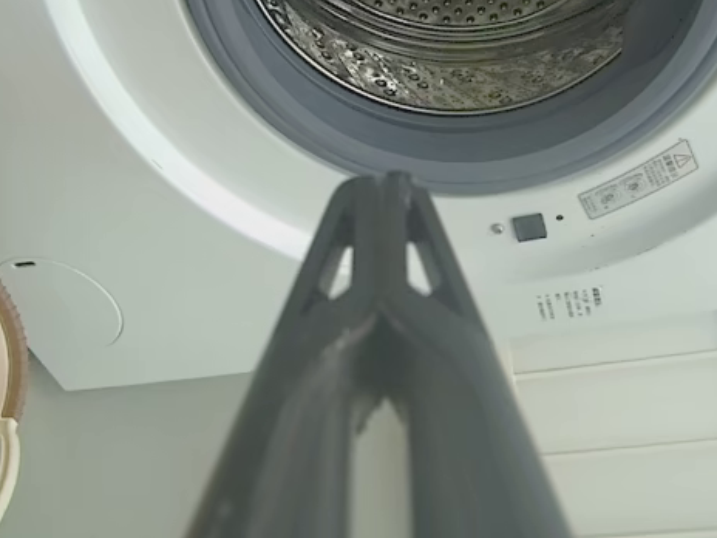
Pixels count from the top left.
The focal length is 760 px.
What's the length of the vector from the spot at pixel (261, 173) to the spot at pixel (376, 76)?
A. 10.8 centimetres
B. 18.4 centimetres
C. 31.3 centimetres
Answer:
A.
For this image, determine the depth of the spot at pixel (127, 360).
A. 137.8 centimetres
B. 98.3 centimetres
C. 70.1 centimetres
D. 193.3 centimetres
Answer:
C.
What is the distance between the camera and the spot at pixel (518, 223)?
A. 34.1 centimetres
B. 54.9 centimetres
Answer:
B.
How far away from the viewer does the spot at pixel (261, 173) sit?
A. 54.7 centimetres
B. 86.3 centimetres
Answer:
A.
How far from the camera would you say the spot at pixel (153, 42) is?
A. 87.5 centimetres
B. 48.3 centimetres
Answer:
B.
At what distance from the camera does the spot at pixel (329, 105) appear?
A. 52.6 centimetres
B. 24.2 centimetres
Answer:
A.
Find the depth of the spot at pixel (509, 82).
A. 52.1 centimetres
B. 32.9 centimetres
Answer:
A.
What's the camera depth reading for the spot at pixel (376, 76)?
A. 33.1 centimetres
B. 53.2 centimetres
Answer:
B.
